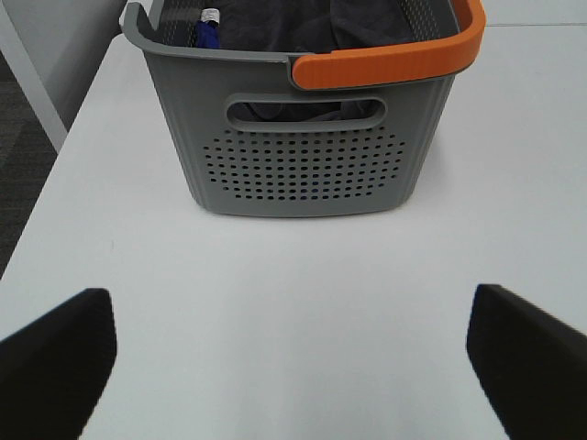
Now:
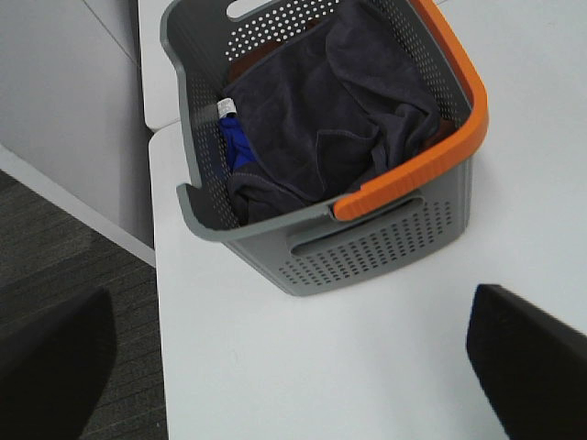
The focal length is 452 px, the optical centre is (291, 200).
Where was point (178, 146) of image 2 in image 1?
hidden
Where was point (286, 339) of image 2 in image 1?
[177, 248]
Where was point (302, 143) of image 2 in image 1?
hidden
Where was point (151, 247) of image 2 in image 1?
[67, 128]
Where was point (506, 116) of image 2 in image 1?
[474, 129]
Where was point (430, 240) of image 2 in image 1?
[368, 192]
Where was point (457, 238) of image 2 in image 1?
[392, 210]
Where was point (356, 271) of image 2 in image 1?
[281, 195]
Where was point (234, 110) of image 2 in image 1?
[217, 20]
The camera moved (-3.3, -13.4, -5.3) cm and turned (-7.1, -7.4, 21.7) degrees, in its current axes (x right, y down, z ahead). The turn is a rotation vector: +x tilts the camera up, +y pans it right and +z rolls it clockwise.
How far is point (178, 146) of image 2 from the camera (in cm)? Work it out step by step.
Match in image 1: hidden, so can't triangulate
Depth by eye ~ 70.6 cm
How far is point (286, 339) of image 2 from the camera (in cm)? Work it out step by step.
Match in image 1: (177, 248)
Lens distortion: small
Corrected for the turn = (177, 248) rotated by (7.1, 7.4, -21.7) degrees = (252, 219)
Shift in y = 219 - 339 = -120 px
Pixels from centre = 219 - 200 = 19 px
Depth = (focal length * move down - pixels from centre * move ahead) / shift = (452 * (-13.4) - 19 * (-5.3)) / (-120) = (-6056.8 - (-100.7)) / (-120) = -5956.1 / (-120) = 49.6 cm
